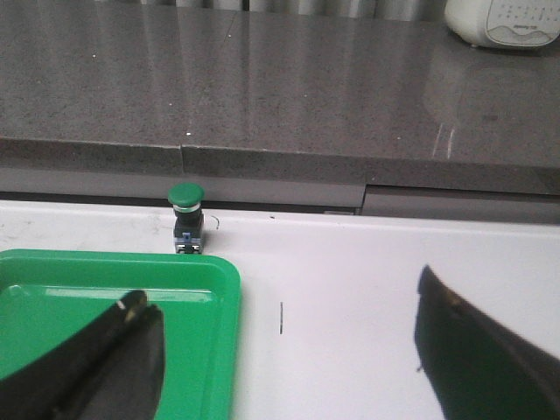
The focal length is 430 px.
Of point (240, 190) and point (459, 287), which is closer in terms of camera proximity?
point (459, 287)

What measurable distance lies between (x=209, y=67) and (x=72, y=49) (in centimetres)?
23.8

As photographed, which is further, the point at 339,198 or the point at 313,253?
the point at 339,198

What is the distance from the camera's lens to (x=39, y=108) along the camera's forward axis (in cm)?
55.3

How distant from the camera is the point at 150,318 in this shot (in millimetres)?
108

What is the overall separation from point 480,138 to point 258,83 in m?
0.323

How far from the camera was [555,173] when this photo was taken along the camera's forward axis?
0.509 meters

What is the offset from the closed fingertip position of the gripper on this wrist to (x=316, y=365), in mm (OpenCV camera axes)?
(32, 116, 272)

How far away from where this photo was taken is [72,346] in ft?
0.276

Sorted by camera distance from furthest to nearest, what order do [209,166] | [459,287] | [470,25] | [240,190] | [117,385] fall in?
[470,25]
[240,190]
[209,166]
[459,287]
[117,385]

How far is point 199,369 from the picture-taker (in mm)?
377

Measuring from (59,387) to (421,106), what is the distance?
2.060 feet

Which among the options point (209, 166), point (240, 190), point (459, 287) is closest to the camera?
point (459, 287)

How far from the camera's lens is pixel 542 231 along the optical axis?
558 millimetres

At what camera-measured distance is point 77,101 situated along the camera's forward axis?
573mm

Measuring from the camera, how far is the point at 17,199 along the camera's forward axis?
22.33 inches

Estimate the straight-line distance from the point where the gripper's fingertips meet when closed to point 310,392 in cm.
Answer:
28.4

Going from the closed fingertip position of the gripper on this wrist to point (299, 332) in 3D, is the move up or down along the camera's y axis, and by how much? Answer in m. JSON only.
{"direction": "down", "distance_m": 0.096}

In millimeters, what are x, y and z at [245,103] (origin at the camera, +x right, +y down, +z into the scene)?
(-44, -134, 601)

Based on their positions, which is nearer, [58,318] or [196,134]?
[58,318]

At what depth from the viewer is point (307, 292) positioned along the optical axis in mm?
455

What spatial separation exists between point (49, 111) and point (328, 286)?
0.406 m

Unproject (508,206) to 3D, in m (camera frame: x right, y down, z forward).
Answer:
(0.297, 0.008, 0.556)

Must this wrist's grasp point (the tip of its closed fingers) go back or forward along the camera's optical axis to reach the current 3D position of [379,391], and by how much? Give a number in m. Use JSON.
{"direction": "forward", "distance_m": 0.255}

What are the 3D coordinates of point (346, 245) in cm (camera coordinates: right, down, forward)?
(8.4, 5.5, 51.6)

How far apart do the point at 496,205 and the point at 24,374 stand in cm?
58.1

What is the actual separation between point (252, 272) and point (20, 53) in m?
0.542
